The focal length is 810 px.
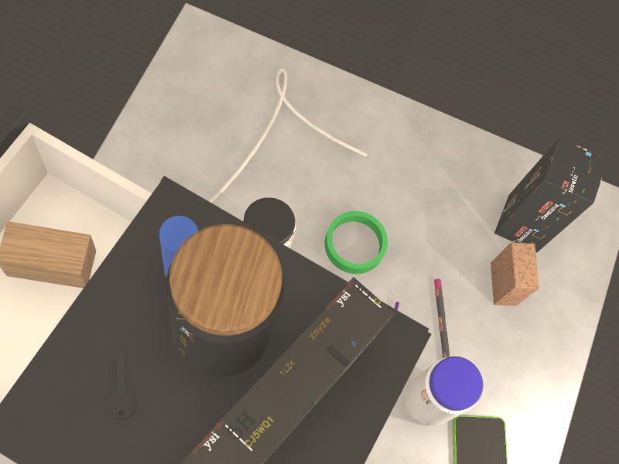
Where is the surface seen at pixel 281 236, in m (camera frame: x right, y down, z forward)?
(-0.038, 0.006, 1.085)

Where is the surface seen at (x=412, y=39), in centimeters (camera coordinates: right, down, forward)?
(29.9, -55.9, 235.6)

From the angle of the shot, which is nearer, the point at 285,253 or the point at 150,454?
the point at 150,454

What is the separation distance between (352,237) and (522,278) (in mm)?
256

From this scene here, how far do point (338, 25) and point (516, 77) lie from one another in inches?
21.11

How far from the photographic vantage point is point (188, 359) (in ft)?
1.896

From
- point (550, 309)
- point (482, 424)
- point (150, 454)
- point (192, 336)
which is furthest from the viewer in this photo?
point (550, 309)

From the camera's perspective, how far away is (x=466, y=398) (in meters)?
1.013

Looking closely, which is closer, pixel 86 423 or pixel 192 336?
pixel 192 336

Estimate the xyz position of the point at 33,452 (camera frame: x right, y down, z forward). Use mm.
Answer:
(-192, 153, 566)

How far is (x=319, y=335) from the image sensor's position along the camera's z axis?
0.529 m

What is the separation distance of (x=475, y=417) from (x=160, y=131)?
630mm

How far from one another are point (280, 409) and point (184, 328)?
0.079 meters

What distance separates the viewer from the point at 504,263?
1176 millimetres

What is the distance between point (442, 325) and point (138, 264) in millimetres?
653

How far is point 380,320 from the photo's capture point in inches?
21.18

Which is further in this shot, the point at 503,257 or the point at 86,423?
the point at 503,257

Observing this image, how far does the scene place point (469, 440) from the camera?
3.695ft

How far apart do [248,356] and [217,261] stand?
3.66 inches

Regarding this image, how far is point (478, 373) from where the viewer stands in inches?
40.40

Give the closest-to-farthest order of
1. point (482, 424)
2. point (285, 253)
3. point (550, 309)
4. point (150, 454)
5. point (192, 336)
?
1. point (192, 336)
2. point (150, 454)
3. point (285, 253)
4. point (482, 424)
5. point (550, 309)

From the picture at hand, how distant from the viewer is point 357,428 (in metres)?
0.599

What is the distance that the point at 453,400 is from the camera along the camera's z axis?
100.9 cm
